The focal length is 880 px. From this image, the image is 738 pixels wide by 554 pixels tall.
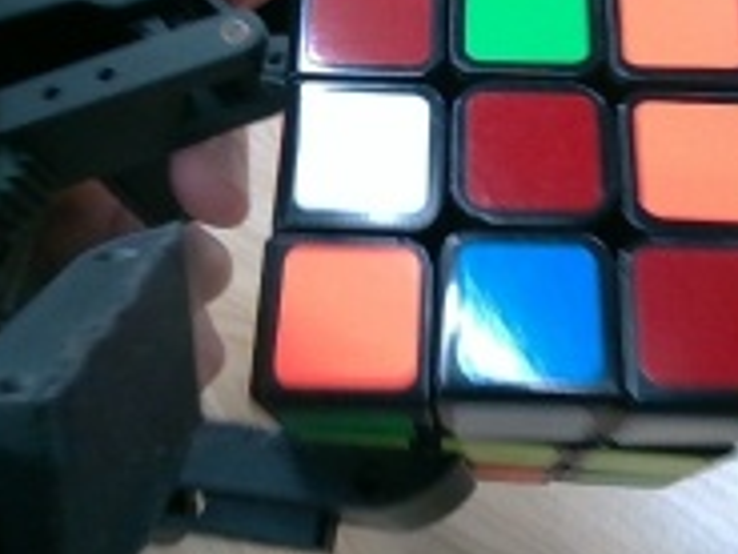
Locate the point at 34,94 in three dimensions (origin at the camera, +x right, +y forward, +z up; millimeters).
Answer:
(-61, 161, 33)

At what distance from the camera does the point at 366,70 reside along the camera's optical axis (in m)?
0.111

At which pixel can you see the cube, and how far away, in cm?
[535, 182], 10.4 cm

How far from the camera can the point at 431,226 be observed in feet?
0.341

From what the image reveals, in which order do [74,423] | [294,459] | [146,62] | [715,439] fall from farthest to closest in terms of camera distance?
[146,62] > [294,459] > [715,439] > [74,423]

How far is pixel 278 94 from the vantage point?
16.3cm

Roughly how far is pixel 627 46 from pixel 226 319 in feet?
0.840

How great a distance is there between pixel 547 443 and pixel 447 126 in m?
0.042

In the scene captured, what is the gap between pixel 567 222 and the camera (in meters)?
0.103

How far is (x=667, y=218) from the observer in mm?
101

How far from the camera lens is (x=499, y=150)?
0.106 metres

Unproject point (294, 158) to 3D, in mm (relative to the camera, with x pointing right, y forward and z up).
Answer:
(-9, 108, 15)

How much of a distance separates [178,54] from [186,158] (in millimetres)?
23

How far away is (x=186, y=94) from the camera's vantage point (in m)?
0.162

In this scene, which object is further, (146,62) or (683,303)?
(146,62)

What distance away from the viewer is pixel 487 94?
109mm

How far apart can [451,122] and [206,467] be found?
5.9 cm

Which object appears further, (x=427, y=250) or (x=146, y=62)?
(x=146, y=62)
